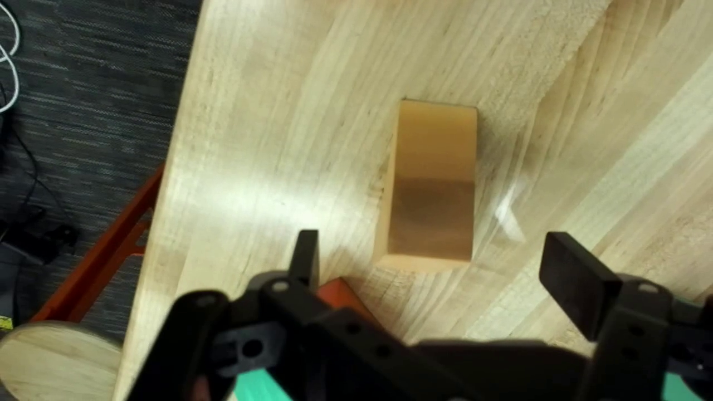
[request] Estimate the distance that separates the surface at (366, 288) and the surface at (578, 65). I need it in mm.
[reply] I get 165 mm.
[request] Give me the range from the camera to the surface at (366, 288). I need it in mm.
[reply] 255 mm from the camera.
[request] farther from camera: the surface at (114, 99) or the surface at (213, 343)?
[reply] It would be the surface at (114, 99).
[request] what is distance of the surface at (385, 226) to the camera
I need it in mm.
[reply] The camera is 191 mm from the surface at (385, 226).
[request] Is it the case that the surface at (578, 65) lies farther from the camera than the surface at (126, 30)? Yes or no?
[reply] no
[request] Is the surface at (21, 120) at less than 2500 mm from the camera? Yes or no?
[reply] yes
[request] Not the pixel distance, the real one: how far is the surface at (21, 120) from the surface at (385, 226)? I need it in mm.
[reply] Around 1425 mm, point to point.
